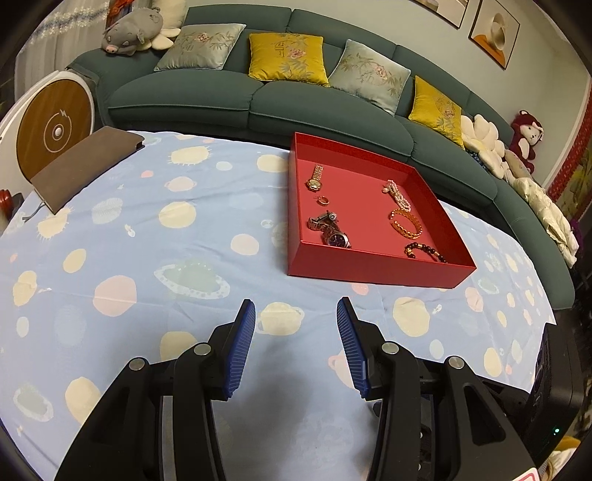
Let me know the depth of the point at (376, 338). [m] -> 0.085 metres
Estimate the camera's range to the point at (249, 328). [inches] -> 4.4 inches
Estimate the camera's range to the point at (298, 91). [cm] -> 80.7 centimetres
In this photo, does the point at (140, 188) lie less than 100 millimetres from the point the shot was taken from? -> no
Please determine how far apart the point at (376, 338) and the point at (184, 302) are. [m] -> 0.156 metres
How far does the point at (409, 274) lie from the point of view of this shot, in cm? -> 22.6 centimetres
